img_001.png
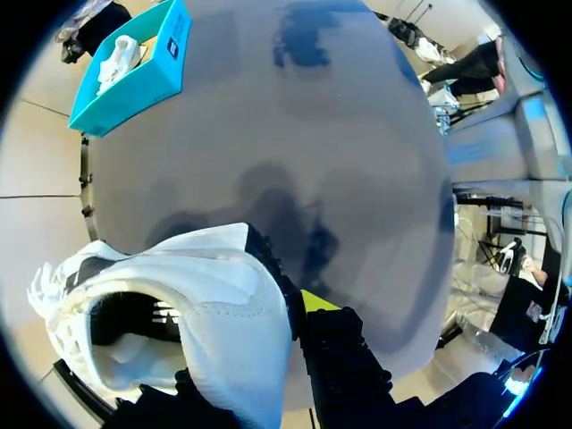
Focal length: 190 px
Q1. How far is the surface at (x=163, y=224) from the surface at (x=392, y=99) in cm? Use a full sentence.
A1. Taking depth into account, the surface at (x=163, y=224) and the surface at (x=392, y=99) are 60.1 cm apart.

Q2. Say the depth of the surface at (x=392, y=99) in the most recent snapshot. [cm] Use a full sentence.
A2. From the lens, the surface at (x=392, y=99) in the most recent snapshot is about 33.9 cm away.

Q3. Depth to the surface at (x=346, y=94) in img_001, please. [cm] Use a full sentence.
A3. Seen from the camera, the surface at (x=346, y=94) in img_001 lies at a depth of 33.4 cm.

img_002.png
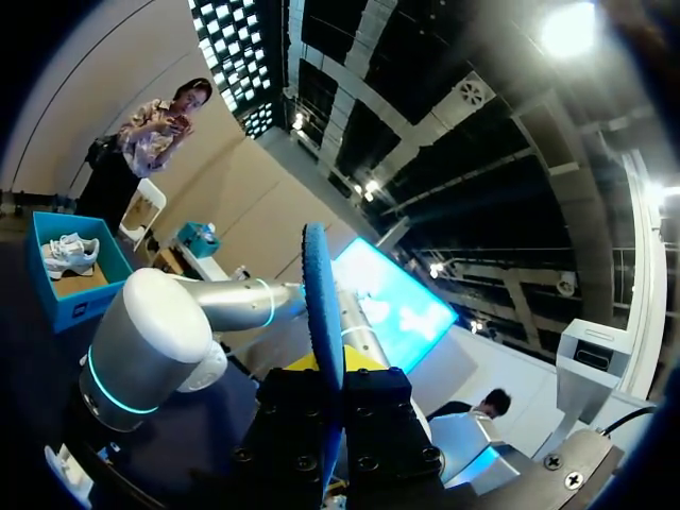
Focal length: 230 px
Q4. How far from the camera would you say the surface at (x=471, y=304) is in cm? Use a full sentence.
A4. The z-distance from the camera to the surface at (x=471, y=304) is 730.0 cm.

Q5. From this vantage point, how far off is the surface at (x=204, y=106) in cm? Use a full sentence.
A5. The surface at (x=204, y=106) lies at roughly 164.7 cm from the camera.

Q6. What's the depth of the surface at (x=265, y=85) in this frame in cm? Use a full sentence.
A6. In this image, the depth of the surface at (x=265, y=85) is roughly 559.1 cm.

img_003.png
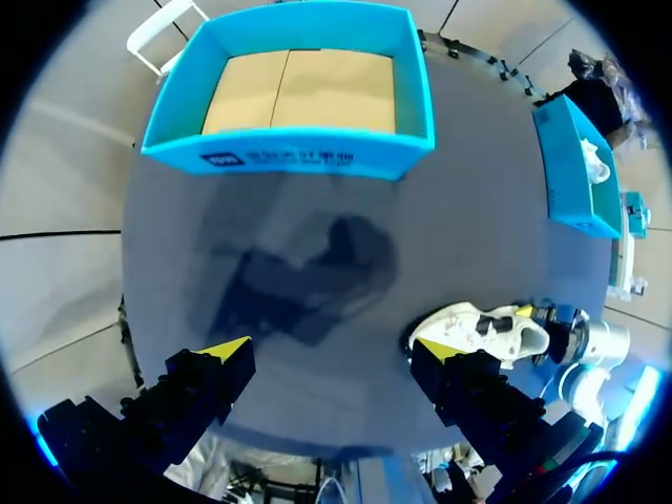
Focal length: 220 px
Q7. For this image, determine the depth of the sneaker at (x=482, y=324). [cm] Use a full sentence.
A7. In this image, the depth of the sneaker at (x=482, y=324) is roughly 29.5 cm.

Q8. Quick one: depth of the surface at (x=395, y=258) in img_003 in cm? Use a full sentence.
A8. The surface at (x=395, y=258) in img_003 sits 34.3 cm from the camera.

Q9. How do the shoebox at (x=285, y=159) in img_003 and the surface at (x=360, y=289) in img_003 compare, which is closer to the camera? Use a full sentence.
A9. Of the shoebox at (x=285, y=159) in img_003 and the surface at (x=360, y=289) in img_003, the one in front from the camera's view is the shoebox at (x=285, y=159) in img_003.

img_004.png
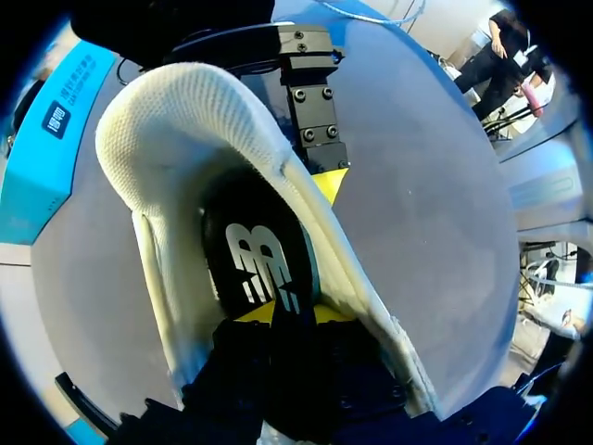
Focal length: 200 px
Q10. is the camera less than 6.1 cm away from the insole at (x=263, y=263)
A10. No

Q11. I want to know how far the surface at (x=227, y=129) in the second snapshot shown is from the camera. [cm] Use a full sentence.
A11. The camera depth at the surface at (x=227, y=129) in the second snapshot shown is 211.1 cm.

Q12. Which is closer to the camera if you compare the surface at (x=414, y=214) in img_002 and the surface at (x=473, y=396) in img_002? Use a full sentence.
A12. Depth-wise, of the surface at (x=414, y=214) in img_002 and the surface at (x=473, y=396) in img_002, the nearer is the surface at (x=473, y=396) in img_002.

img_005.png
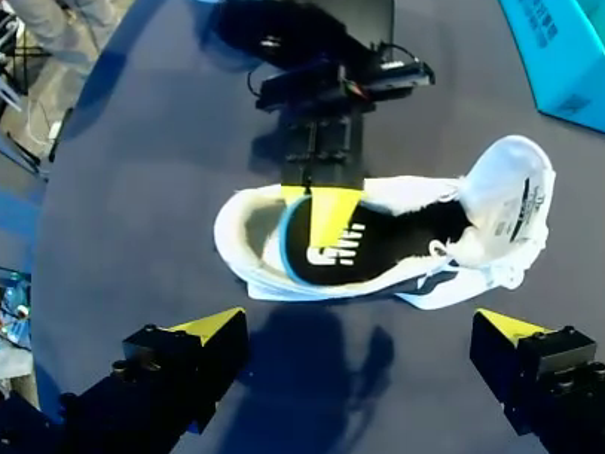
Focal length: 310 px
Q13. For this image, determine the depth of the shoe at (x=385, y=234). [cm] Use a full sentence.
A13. The shoe at (x=385, y=234) is at a depth of 20.9 cm.

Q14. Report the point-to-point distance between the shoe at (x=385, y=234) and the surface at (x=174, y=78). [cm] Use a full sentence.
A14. A string stretched from the shoe at (x=385, y=234) to the surface at (x=174, y=78) would measure 31.2 cm.

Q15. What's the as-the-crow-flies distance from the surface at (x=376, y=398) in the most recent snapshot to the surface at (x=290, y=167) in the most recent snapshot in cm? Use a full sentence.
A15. In the real scene, the surface at (x=376, y=398) in the most recent snapshot and the surface at (x=290, y=167) in the most recent snapshot are separated by 21.4 cm, point to point.

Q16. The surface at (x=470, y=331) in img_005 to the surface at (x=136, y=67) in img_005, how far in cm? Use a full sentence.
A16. Going straight from the surface at (x=470, y=331) in img_005 to the surface at (x=136, y=67) in img_005 covers 50.6 cm.

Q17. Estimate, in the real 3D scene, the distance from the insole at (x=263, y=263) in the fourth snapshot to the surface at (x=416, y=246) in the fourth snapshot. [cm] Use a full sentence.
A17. The insole at (x=263, y=263) in the fourth snapshot and the surface at (x=416, y=246) in the fourth snapshot sit about 13.1 cm from each other.

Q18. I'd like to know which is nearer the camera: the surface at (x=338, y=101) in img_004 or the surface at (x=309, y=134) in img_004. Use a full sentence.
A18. Of the surface at (x=338, y=101) in img_004 and the surface at (x=309, y=134) in img_004, the camera is closer to the surface at (x=309, y=134) in img_004.

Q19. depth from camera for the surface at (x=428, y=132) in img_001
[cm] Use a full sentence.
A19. The surface at (x=428, y=132) in img_001 lies at roughly 34.9 cm from the camera.

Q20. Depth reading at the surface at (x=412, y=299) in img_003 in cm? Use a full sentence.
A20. The surface at (x=412, y=299) in img_003 lies at roughly 34.9 cm from the camera.

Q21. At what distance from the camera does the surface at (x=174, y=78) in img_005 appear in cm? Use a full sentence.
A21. The estimated depth of the surface at (x=174, y=78) in img_005 from the camera is 33.3 cm.

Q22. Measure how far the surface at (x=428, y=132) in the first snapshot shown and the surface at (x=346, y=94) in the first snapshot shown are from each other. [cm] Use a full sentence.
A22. Measured point to point, the surface at (x=428, y=132) in the first snapshot shown and the surface at (x=346, y=94) in the first snapshot shown are 24.6 cm apart.

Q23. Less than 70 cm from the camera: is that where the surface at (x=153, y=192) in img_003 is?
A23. Yes

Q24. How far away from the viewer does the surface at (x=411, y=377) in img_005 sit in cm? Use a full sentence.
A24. Along the camera's viewing axis, the surface at (x=411, y=377) in img_005 is 25.4 cm out.

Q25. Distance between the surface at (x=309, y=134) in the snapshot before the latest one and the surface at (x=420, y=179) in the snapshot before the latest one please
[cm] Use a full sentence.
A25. A string stretched from the surface at (x=309, y=134) in the snapshot before the latest one to the surface at (x=420, y=179) in the snapshot before the latest one would measure 13.4 cm.

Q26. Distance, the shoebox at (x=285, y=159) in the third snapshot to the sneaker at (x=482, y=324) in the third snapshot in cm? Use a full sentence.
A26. The shoebox at (x=285, y=159) in the third snapshot and the sneaker at (x=482, y=324) in the third snapshot sit about 39.4 cm from each other.

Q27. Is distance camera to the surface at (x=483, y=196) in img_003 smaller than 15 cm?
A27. No

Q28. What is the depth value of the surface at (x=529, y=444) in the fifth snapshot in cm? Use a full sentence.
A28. The distance between the lens and the surface at (x=529, y=444) in the fifth snapshot is 22.2 cm.

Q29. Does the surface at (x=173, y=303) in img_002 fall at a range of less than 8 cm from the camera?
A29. No

